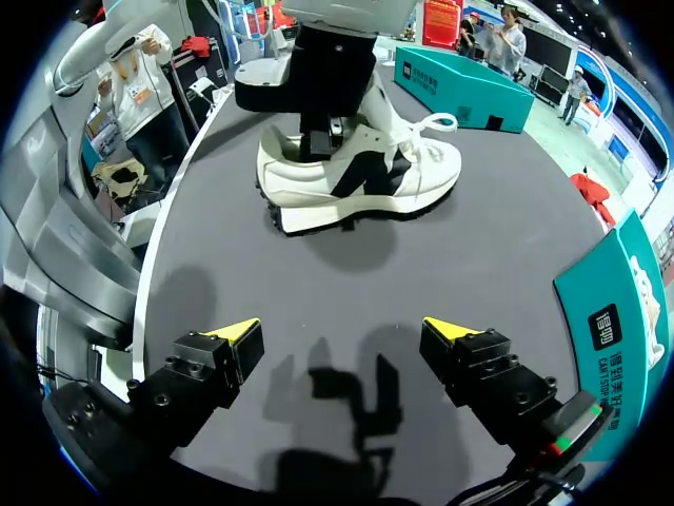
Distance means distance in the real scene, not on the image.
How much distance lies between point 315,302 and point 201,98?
211.8 centimetres

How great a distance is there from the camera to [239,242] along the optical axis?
28.8cm

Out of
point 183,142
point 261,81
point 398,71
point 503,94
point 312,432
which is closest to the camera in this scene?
point 261,81

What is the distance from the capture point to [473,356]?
0.07m

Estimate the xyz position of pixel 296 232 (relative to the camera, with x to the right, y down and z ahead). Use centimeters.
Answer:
(-5.6, -1.4, 29.0)

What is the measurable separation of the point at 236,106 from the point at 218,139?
22.9cm

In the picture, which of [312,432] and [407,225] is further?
[407,225]

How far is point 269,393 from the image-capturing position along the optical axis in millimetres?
185

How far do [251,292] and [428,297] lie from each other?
20.6 centimetres

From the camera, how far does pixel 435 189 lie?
271 millimetres

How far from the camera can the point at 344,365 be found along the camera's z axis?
0.20 meters

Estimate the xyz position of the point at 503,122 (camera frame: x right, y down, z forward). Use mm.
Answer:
(442, -323, 412)

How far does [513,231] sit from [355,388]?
1.029 feet

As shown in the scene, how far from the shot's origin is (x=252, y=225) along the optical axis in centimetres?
30.3

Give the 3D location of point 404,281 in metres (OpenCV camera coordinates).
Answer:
(0.075, 0.044, 0.244)

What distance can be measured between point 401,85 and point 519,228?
22.93 inches

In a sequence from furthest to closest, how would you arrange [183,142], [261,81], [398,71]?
[183,142]
[398,71]
[261,81]

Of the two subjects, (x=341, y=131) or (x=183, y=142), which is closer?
(x=341, y=131)

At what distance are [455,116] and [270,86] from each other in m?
0.45

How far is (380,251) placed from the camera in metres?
0.27

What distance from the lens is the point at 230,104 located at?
61.0cm

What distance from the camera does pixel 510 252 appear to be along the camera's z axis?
25.2cm

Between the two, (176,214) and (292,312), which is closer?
(292,312)
